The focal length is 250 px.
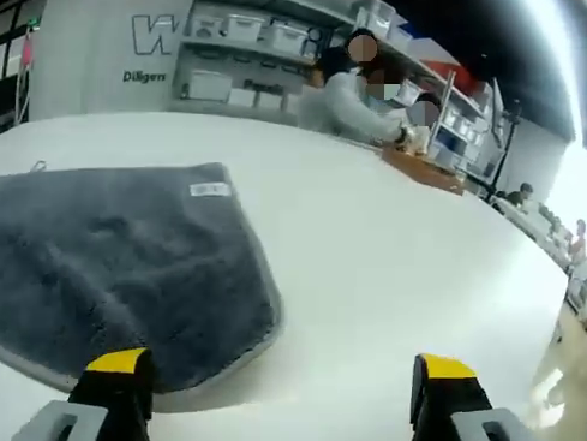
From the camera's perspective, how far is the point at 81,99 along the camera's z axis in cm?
168.6

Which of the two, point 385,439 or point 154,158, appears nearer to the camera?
point 385,439

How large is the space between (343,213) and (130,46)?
278.7cm

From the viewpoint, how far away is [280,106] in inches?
93.78

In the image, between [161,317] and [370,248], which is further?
[370,248]

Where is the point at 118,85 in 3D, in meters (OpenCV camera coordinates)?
(-1.736, -1.433, 1.873)

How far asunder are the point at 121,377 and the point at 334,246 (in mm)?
244

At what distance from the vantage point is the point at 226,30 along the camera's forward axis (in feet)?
5.284

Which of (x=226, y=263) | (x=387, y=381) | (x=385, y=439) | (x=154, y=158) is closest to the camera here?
(x=385, y=439)

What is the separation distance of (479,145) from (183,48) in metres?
4.749

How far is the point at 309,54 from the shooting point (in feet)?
8.120

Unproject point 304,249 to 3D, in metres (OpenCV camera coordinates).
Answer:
(0.011, 0.030, 0.261)

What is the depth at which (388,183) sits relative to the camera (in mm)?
637

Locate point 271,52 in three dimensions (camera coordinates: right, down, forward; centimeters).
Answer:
(-15.3, -144.3, 182.6)

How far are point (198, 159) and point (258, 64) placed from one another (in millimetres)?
2508

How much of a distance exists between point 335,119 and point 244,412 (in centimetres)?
134.1

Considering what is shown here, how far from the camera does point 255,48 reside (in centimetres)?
176.2

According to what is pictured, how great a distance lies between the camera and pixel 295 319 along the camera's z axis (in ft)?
0.581

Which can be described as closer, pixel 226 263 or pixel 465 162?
pixel 226 263

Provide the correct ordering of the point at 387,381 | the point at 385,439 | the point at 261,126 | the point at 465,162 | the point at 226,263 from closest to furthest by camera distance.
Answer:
the point at 385,439 < the point at 387,381 < the point at 226,263 < the point at 261,126 < the point at 465,162

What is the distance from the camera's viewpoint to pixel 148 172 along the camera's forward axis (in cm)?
31.9

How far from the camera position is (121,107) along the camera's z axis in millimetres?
2012

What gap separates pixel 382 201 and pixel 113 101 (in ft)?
9.039
